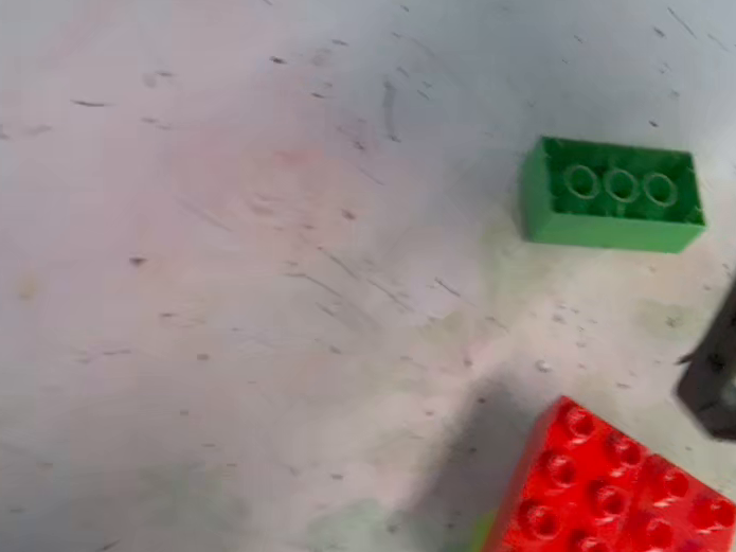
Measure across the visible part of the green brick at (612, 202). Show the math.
Physical size ≈ 3.7 cm
Opposite edges: (609, 247), (618, 145)
Size in the image = √((618 − 609)² + (247 − 145)²) = 102 px
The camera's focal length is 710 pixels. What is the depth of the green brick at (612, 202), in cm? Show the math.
Depth = focal length × physical size ÷ size in the image = 710 × 3.7 ÷ 102 = 25.8 cm
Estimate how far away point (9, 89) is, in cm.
24.3
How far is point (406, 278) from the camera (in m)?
0.254
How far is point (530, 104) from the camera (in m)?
0.290
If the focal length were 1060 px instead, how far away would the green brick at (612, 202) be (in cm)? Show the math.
Depth = focal length × physical size ÷ size in the image = 1060 × 3.7 ÷ 102 = 38.5 cm
